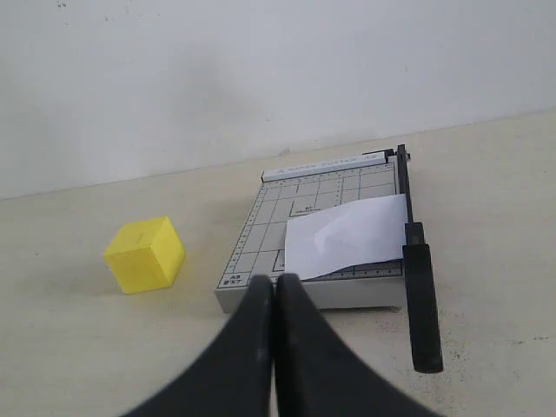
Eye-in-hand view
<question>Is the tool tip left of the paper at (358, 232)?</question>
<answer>yes</answer>
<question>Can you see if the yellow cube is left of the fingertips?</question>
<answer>yes</answer>
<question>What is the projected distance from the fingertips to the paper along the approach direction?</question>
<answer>approx. 0.272 m</answer>
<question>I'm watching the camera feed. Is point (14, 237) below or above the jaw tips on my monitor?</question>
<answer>above</answer>
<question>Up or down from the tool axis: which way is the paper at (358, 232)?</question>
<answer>down</answer>
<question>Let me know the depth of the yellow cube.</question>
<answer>approx. 0.477 m</answer>
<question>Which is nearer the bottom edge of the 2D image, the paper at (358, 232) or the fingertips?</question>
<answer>the fingertips</answer>
